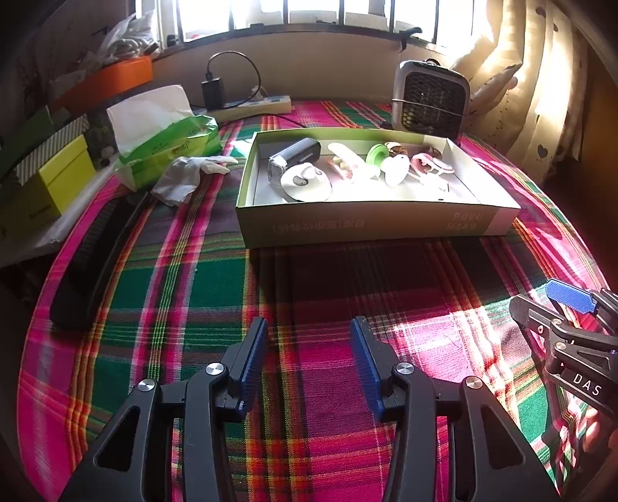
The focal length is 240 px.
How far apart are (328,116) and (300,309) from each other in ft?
1.271

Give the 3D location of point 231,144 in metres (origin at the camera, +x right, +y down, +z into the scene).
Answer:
(-0.108, -0.167, 0.294)

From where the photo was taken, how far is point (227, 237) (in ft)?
0.570

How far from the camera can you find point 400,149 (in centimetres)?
22.3

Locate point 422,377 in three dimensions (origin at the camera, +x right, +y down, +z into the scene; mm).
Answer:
(40, 40, 70)

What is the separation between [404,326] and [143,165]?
290 mm

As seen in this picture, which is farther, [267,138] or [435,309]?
[267,138]

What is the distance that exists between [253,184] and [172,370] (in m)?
0.162

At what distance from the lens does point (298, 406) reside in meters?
0.101

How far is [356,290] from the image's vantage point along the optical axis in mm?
144

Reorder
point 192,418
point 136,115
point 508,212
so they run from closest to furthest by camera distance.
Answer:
point 192,418 → point 508,212 → point 136,115

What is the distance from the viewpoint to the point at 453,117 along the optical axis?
0.830 feet

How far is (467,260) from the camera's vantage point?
6.21 inches

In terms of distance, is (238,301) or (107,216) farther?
(107,216)

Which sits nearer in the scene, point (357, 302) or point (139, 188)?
point (357, 302)

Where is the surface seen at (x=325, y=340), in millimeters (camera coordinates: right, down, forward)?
(9, 42, 124)

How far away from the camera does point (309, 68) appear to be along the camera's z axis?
1.492 feet

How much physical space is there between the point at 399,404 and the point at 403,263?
11.0 centimetres

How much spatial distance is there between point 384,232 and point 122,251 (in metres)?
0.224

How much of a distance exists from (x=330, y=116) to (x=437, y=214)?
1.093 feet

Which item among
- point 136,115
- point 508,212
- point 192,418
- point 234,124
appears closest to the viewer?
point 192,418

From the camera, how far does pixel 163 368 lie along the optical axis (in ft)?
0.360

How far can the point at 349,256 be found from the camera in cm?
16.0
